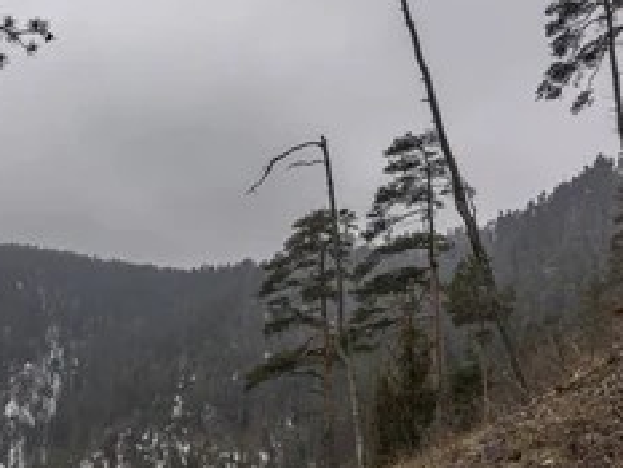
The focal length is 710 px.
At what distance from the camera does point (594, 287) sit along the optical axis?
2841 centimetres

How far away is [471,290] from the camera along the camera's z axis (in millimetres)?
21647

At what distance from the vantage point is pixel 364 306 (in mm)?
20790

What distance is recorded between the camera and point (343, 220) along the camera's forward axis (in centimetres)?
1807

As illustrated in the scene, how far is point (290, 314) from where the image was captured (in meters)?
19.0

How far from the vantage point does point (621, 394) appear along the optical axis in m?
5.45

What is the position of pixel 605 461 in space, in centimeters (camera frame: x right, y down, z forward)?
(158, 130, 433)

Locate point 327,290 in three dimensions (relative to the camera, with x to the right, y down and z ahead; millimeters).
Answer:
(257, 1463, 18236)

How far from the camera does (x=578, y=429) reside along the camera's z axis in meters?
5.00

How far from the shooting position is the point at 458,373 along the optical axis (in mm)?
25064

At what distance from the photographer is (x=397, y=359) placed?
20707 mm
